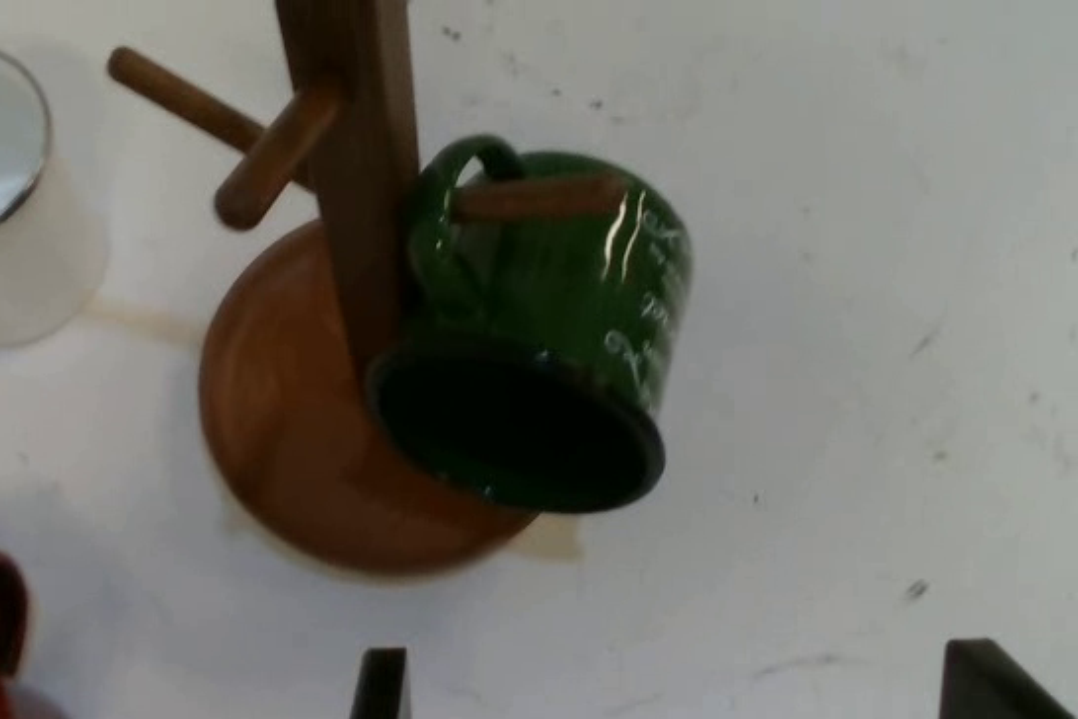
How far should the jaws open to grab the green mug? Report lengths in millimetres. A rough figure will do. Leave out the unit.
75

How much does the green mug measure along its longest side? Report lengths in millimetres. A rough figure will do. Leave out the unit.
112

